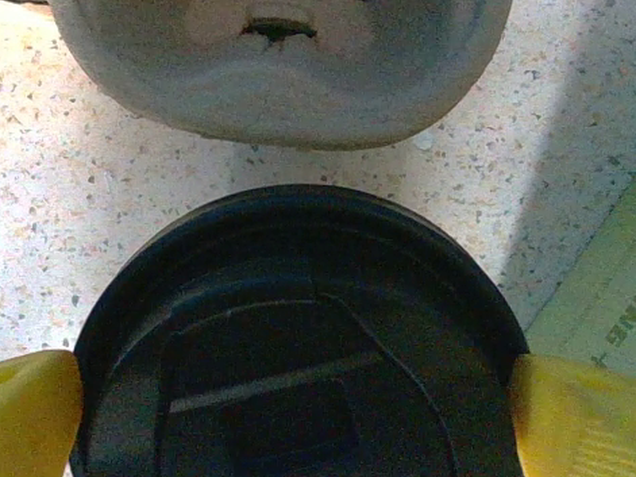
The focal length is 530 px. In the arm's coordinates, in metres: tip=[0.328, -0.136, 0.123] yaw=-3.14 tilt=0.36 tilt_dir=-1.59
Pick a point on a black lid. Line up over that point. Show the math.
Black lid: at (301, 350)
Spot straight below the gripper: (292, 381)
Offset right in the image ≈ 0.002 m
Offset up in the image ≈ 0.010 m
Image right, in the arm's axes = (cos(yaw), sin(yaw)) = (cos(-3.14), sin(-3.14)) = (-1.000, -0.002)
Image up, in the arm's axes = (-sin(yaw), cos(yaw)) = (0.002, -1.000)
Move = offset right × image right + offset up × image up = 0.002 × (-1.000, -0.002) + 0.010 × (0.002, -1.000) = (-0.002, -0.010) m
Target = tip + move = (0.328, -0.136) + (-0.002, -0.010) = (0.326, -0.146) m
Distance to move = √((-0.002)² + (-0.010)²) = 0.010 m
Lined up to begin with (within 0.02 m)? 0.010 < 0.02, so yes
